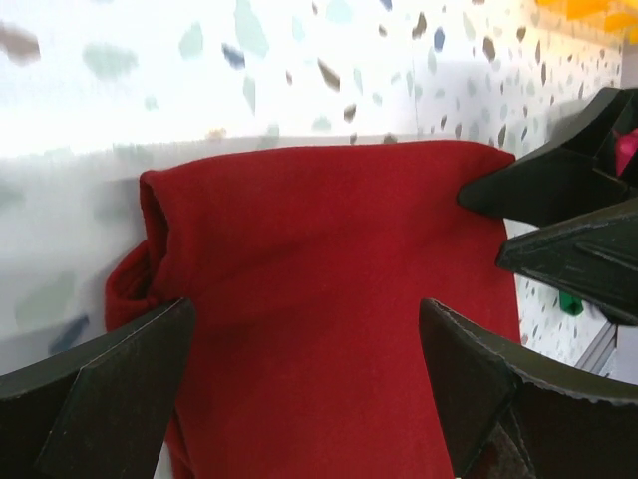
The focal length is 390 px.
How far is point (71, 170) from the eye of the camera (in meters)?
0.128

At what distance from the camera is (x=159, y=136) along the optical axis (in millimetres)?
145

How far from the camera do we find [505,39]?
31.7 cm

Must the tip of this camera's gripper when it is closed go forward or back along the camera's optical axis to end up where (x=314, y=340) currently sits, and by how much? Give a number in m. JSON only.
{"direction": "forward", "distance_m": 0.041}

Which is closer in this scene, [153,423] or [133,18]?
[153,423]

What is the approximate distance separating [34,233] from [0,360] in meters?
0.041

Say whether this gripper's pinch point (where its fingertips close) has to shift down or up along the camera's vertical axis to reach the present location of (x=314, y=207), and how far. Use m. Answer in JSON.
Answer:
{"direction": "up", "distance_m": 0.041}

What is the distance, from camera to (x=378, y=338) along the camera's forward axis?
0.220 meters

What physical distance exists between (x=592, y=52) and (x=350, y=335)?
19.29 inches

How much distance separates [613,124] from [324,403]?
0.821 feet

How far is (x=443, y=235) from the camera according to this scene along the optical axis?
0.852ft

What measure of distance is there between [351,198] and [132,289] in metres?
0.106

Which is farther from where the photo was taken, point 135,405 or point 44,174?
point 44,174

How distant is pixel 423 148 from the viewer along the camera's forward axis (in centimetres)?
23.3

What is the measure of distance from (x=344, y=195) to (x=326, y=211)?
0.045 ft

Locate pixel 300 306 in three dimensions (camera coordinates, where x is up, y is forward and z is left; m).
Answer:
(-0.030, 0.183, 0.012)

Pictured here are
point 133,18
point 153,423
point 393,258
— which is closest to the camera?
point 153,423

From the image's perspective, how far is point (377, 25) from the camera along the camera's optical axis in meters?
0.216

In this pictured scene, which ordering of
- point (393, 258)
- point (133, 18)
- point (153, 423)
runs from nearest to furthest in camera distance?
point (153, 423)
point (133, 18)
point (393, 258)

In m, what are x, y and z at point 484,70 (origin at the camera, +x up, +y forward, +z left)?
(0.133, 0.298, -0.124)

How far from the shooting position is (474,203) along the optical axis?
0.894 feet

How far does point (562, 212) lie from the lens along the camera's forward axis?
27.6 cm

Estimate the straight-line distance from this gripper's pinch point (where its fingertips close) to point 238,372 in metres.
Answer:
0.044

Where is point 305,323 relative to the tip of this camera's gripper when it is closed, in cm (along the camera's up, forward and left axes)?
(-1.4, 3.8, 0.1)

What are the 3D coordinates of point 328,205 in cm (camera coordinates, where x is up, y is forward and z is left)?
(1.8, 18.3, -0.1)

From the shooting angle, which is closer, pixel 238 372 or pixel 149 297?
pixel 149 297

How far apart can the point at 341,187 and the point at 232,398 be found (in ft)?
0.347
